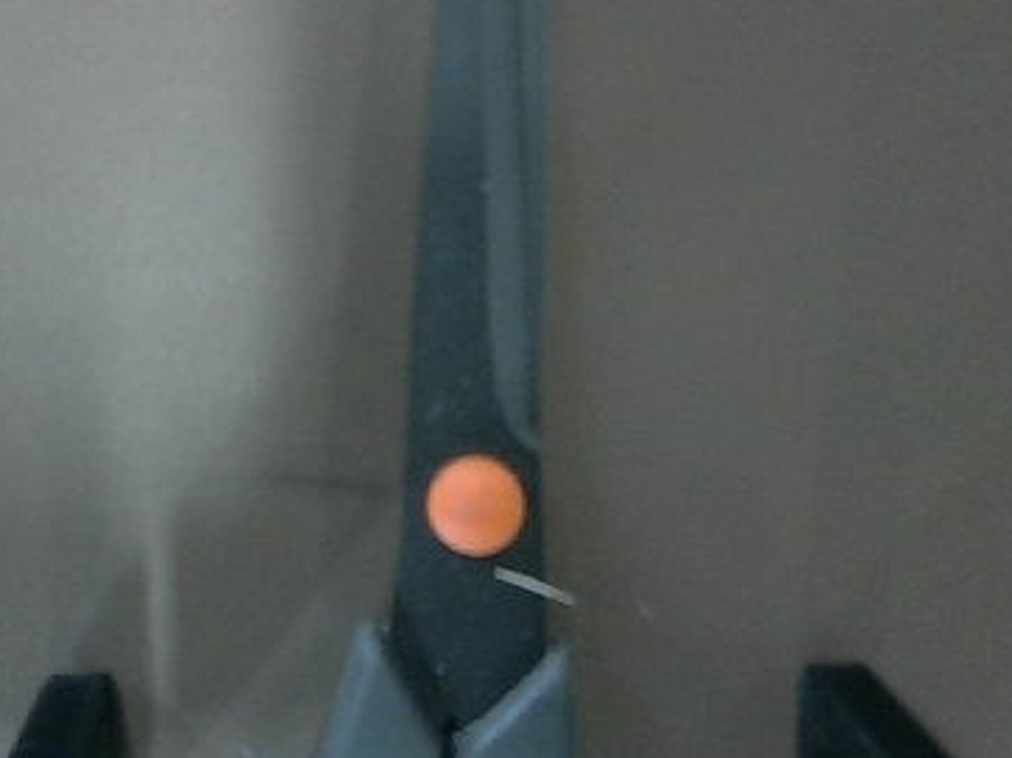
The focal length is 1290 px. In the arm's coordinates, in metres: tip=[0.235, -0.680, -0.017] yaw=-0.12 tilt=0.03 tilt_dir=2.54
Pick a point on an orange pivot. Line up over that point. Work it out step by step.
Orange pivot: pixel (475, 505)
Spot straight below the gripper: (447, 715)
Gap right in the picture ≈ 0.002 m
Gap up in the picture ≈ 0.033 m
Picture right, in the arm's axes = (cos(yaw), sin(yaw)) = (cos(-0.12), sin(-0.12)) = (0.993, -0.120)
Picture up, in the arm's axes = (-sin(yaw), cos(yaw)) = (0.120, 0.993)
Move = gap right * picture right + gap up * picture up = 0.002 * (0.993, -0.120) + 0.033 * (0.120, 0.993) = (0.006, 0.033) m
Target = tip + move = (0.235, -0.680) + (0.006, 0.033) = (0.241, -0.647) m
Distance to move = sqrt(0.006^2 + 0.033^2) = 0.034 m
Lined up before moving (within 0.02 m)? 0.034 >= 0.02, so no
